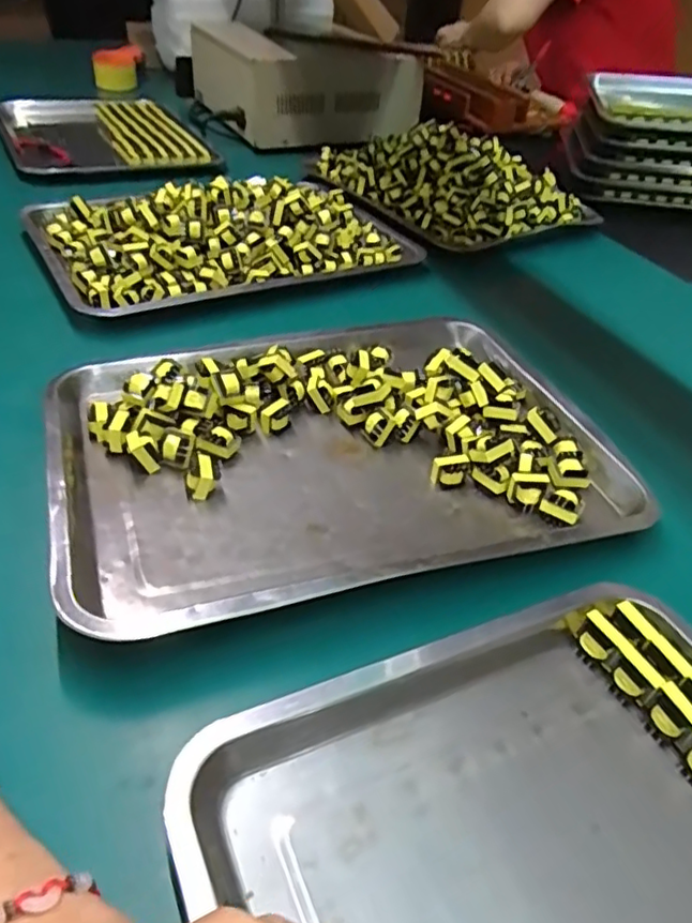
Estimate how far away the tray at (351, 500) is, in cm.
46.6
